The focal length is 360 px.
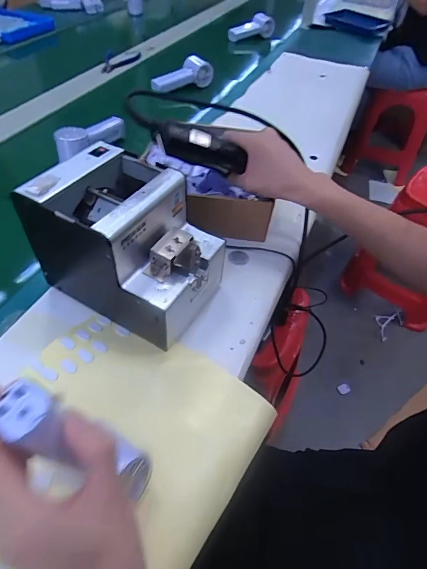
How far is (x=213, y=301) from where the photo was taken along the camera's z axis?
45.8cm

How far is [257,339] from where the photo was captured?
422 millimetres

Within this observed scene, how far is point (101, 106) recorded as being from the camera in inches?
40.26

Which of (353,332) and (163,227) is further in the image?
(353,332)

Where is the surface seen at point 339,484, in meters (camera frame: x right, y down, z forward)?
(0.148, 0.235, 0.416)

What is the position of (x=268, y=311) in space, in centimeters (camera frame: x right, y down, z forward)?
(6.9, 3.5, 45.0)

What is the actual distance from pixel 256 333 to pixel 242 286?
7.5cm

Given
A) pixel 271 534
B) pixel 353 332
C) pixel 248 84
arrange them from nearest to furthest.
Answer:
pixel 271 534 → pixel 248 84 → pixel 353 332

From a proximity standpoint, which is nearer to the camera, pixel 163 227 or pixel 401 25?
pixel 163 227

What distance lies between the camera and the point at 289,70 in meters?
1.108

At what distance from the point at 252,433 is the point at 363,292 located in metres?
1.279

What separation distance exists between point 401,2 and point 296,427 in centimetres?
187.2

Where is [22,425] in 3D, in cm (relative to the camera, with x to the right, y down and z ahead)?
(-10.3, 7.6, 18.9)

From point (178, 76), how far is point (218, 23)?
0.832 metres

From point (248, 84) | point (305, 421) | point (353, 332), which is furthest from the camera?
point (353, 332)

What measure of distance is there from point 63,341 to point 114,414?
9.9 centimetres

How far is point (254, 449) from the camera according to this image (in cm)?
34.6

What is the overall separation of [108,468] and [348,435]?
3.724ft

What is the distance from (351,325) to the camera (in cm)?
142.2

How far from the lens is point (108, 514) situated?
0.645 ft

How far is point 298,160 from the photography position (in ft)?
1.535

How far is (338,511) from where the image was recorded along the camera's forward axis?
394mm

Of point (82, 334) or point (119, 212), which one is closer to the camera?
point (119, 212)
